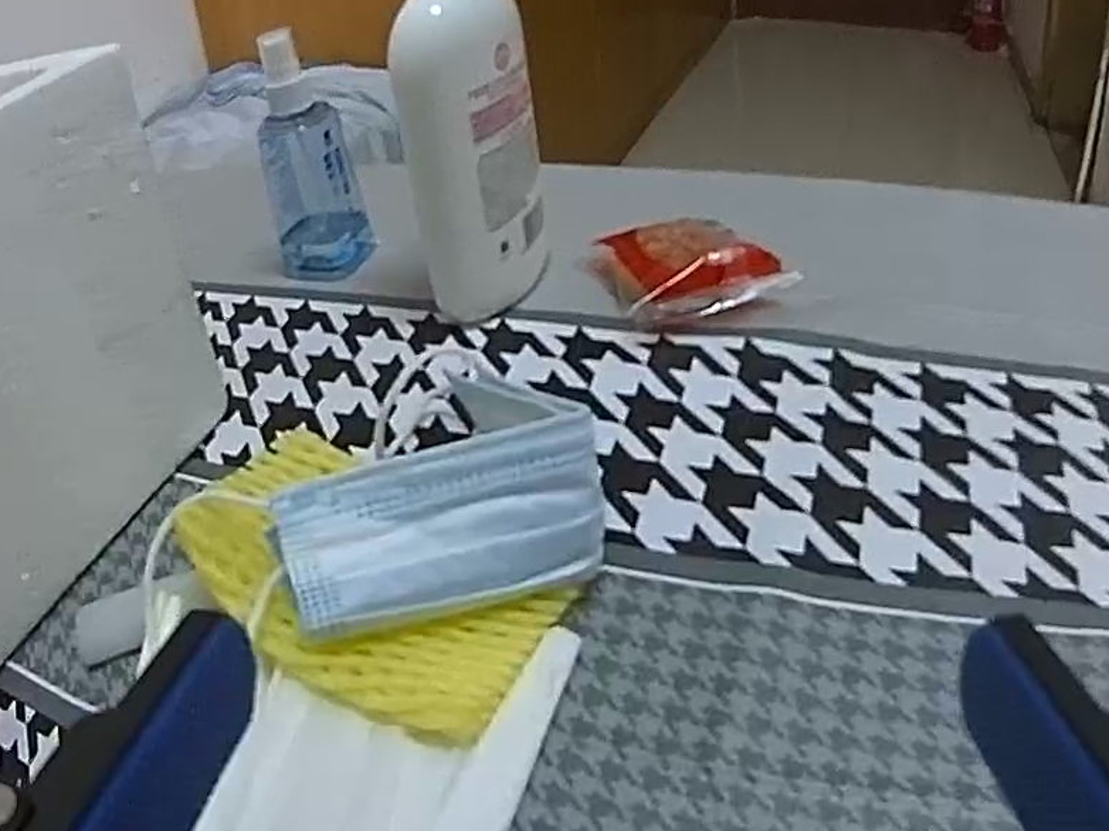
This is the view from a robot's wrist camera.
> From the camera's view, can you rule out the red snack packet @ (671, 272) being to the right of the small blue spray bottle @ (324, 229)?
No.
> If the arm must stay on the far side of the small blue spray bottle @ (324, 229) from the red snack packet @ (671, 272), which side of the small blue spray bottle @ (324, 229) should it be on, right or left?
Left.
